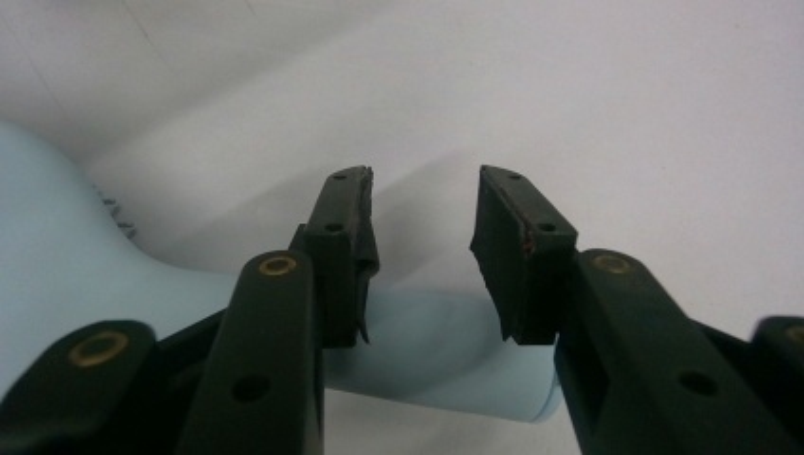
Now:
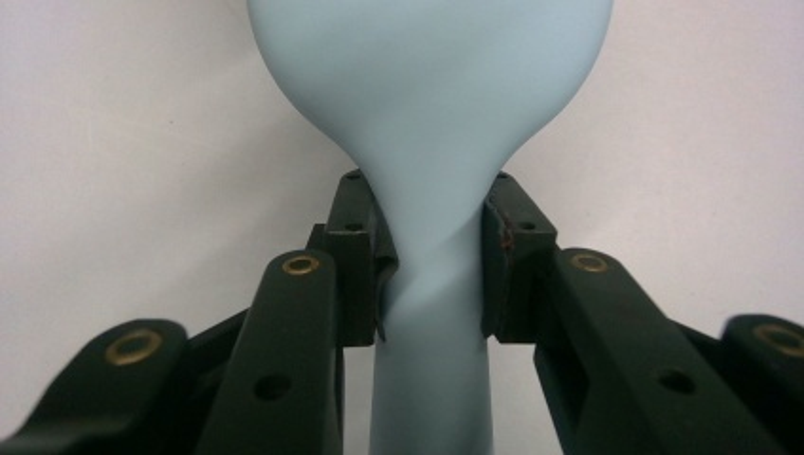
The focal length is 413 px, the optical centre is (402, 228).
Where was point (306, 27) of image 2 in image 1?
out of view
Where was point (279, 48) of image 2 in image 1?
moved
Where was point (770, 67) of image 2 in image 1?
[709, 266]
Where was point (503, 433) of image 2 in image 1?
out of view
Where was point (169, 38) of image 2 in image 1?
out of view
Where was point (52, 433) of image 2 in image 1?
on the gripper
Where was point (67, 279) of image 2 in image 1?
out of view
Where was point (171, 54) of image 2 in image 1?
out of view
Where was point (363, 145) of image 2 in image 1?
moved
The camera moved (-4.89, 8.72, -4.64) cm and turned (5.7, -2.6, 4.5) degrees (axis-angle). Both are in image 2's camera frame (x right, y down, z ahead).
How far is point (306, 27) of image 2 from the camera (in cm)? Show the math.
Same point in image 1: out of view, so can't triangulate
Depth ≈ 6.8 cm
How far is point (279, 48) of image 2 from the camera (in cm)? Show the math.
Same point in image 1: it moved, so can't triangulate
Depth ≈ 7.0 cm
